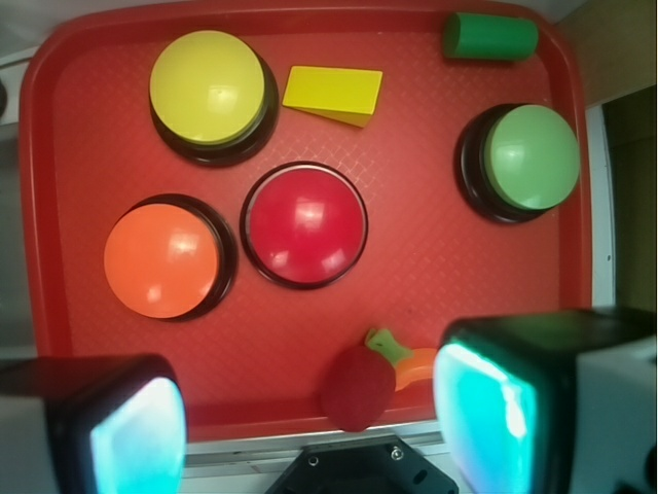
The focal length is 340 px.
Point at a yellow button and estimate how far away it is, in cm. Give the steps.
Position in the image: (207, 76)
Edge pixels: (150, 87), (263, 87)
Apparent size = 263 - 150 = 113 px
Physical size ~ 6.9 cm
Distance from the camera = focal length * physical size / apparent size = 340 * 6.9 / 113 = 20.8 cm
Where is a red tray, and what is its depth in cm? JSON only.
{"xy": [437, 265], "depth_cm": 24.9}
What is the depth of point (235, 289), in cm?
24.0
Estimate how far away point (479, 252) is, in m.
0.252
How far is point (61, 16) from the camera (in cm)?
20.9
